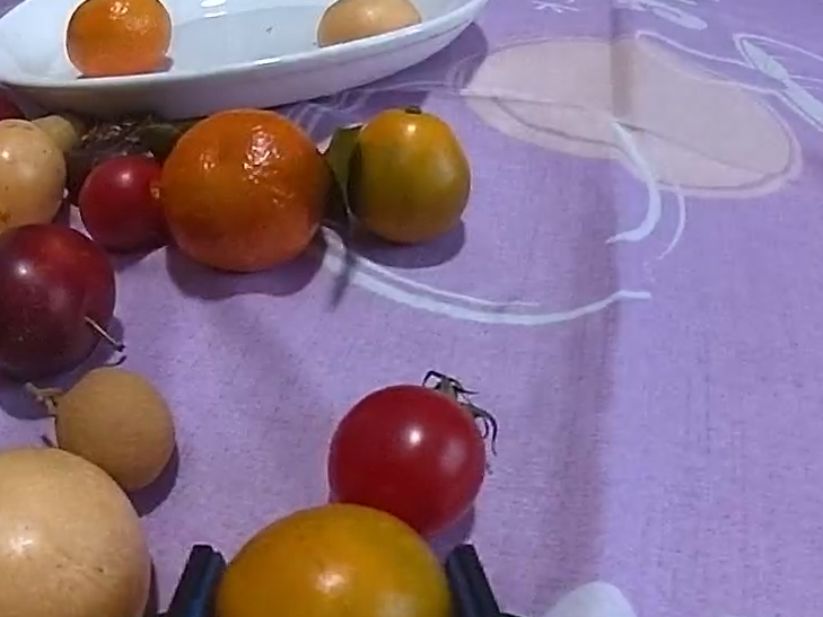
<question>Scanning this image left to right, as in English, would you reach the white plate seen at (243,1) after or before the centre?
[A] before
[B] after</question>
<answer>[A] before</answer>
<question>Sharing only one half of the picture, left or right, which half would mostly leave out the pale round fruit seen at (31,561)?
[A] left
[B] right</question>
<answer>[B] right</answer>
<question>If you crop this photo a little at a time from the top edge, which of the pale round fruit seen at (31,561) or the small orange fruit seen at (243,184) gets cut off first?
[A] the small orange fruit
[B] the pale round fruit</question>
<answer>[A] the small orange fruit</answer>
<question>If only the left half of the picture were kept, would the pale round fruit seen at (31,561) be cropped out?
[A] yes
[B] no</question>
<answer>[B] no</answer>
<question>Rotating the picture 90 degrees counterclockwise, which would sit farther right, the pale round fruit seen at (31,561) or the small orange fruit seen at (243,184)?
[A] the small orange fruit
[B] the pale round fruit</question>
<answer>[B] the pale round fruit</answer>
